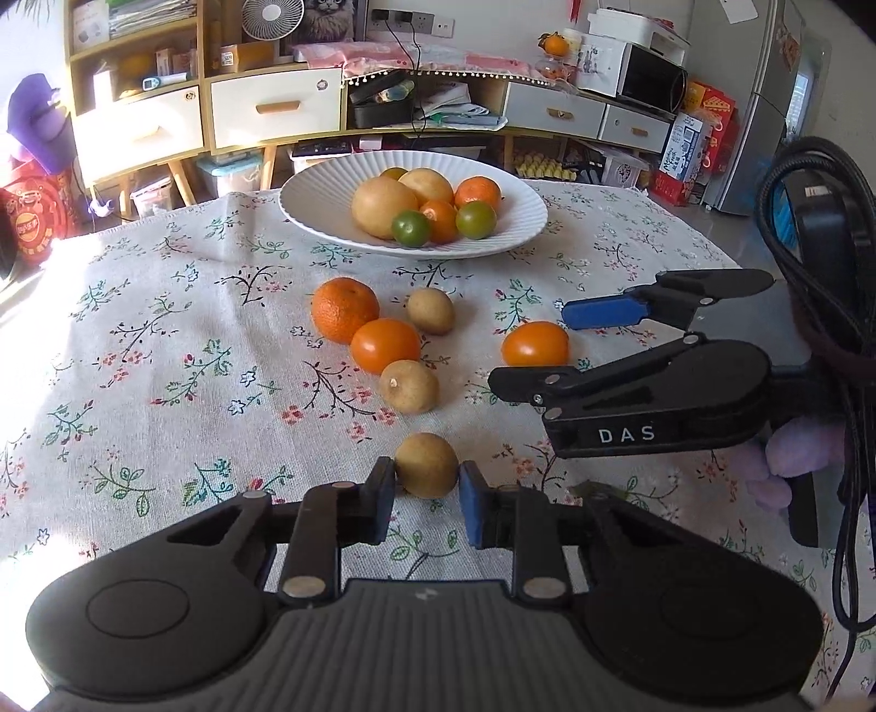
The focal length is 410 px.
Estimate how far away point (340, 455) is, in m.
0.17
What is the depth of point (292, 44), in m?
0.87
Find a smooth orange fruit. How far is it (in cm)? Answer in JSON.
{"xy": [385, 344], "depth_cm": 19.8}
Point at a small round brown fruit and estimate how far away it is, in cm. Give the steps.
Pixel: (426, 464)
Edges: (426, 432), (426, 498)
Span in the image = 498 - 432 = 66 px
Actual span ≈ 2.5 cm
Distance = focal length × actual span / span in the image = 410 × 2.5 / 66 = 15.5 cm
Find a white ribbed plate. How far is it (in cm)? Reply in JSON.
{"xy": [306, 209], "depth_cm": 27.9}
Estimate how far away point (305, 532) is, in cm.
7.8
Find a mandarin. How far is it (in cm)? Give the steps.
Pixel: (346, 310)
Edges: (317, 330), (367, 286)
Span in the image = √((367 - 317)² + (330 - 286)²) = 67 px
Actual span ≈ 3.6 cm
Distance = focal length × actual span / span in the image = 410 × 3.6 / 67 = 22.0 cm
